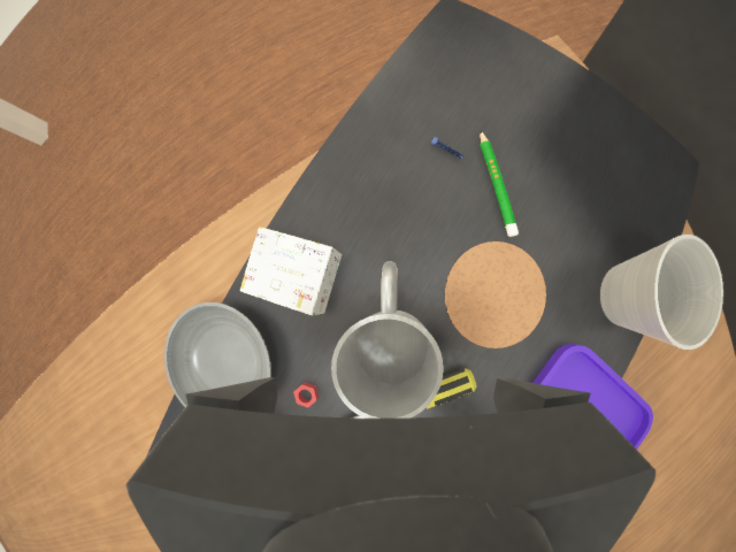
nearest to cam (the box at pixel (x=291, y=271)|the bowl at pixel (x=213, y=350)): the box
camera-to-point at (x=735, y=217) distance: 30 cm
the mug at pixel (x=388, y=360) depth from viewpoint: 30 cm
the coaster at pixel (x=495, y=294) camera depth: 29 cm
